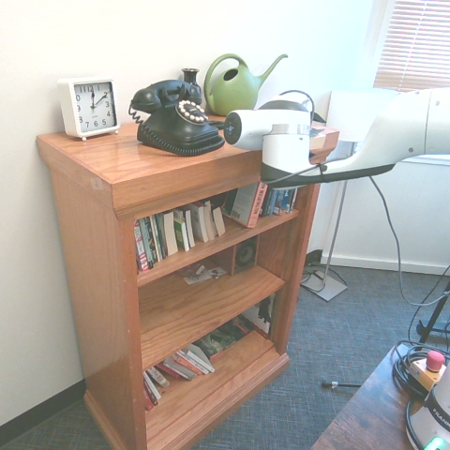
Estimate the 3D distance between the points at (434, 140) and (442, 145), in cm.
1.7
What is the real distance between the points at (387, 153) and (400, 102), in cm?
8.4
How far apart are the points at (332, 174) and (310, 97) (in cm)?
28.2
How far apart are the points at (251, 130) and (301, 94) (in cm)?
21.1
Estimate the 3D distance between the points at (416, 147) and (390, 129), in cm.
5.2
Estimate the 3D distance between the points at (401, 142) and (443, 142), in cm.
6.0
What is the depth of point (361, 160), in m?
0.682
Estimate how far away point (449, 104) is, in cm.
58.7
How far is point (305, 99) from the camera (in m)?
0.891
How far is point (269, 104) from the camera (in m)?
0.773
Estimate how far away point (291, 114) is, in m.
0.736
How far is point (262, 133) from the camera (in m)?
0.773
